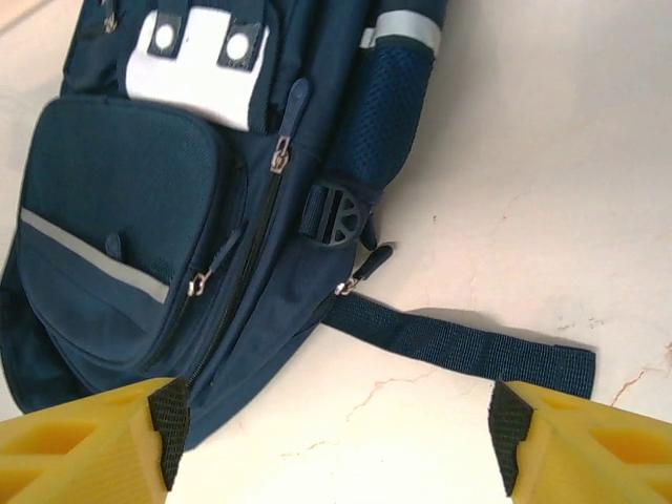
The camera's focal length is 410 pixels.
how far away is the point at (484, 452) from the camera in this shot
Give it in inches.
8.2 in
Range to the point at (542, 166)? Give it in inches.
8.5 in
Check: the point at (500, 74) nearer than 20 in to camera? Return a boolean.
True
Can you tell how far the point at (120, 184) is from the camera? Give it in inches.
9.9 in
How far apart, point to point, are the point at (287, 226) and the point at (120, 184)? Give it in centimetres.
12.6 cm
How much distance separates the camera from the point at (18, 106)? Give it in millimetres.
510 mm
